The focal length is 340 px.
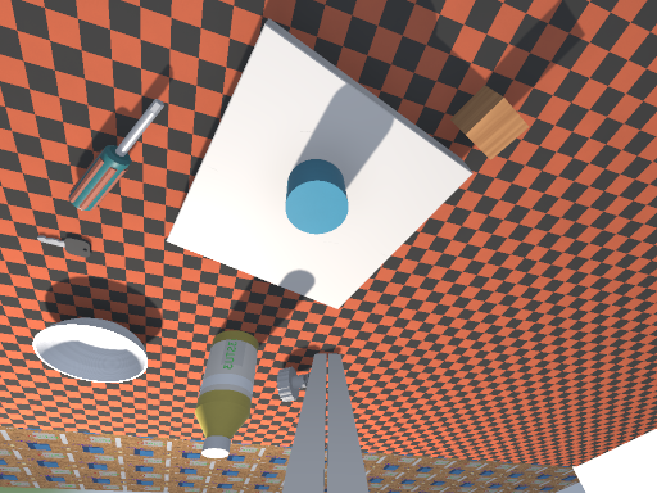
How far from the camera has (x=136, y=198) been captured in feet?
1.083

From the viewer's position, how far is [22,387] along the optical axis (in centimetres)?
53.2

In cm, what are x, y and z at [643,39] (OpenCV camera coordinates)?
(24.7, -16.3, 26.4)

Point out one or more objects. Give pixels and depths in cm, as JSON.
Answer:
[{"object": "cube", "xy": [489, 122], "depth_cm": 26.4}, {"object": "bottle", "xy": [226, 390], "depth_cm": 40.2}, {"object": "bowl", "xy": [91, 351], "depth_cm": 47.3}, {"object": "screwdriver", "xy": [109, 164], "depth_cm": 28.4}, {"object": "box", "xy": [294, 130], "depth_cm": 26.4}, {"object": "key", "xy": [71, 245], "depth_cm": 35.8}]

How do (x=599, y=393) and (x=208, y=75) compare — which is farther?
(x=599, y=393)

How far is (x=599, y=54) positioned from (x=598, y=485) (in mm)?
1084

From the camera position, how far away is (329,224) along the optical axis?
277 millimetres

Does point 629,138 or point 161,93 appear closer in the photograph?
point 161,93

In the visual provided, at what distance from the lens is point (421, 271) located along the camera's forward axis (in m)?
0.415

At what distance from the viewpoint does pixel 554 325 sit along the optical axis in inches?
19.72

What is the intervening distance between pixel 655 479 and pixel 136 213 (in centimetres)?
116.8

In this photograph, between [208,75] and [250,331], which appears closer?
[208,75]

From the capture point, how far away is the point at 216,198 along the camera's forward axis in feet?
0.980

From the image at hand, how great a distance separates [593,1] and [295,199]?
0.263 m

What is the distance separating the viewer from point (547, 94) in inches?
11.32

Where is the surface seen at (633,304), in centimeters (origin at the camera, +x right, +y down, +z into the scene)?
(43.4, 8.3, 47.9)

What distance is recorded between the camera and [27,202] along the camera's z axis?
327mm

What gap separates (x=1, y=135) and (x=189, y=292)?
0.225m
